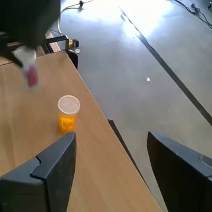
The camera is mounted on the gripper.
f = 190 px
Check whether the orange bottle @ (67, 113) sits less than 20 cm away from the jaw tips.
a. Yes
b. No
a. Yes
